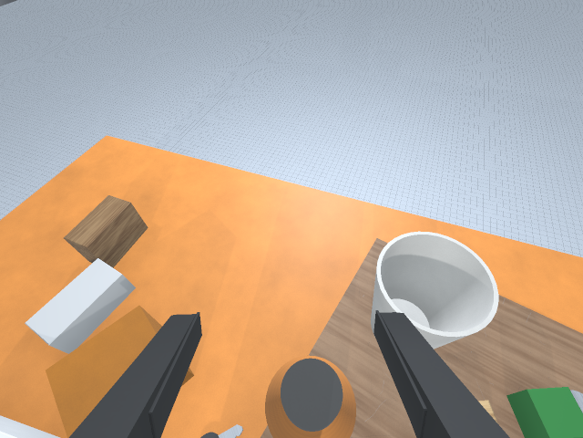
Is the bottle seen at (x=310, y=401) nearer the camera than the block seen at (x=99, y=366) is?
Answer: Yes.
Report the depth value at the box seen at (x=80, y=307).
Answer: Around 28.9 centimeters.
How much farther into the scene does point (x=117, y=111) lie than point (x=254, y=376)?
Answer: Around 160.9 centimeters.
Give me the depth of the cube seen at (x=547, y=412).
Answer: Around 22.3 centimeters.
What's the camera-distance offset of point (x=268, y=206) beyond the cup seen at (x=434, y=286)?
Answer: Around 13.0 centimeters.
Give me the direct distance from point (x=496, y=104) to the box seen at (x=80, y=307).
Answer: Around 220.4 centimeters.
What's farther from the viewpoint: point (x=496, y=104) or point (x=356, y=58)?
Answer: Point (x=356, y=58).
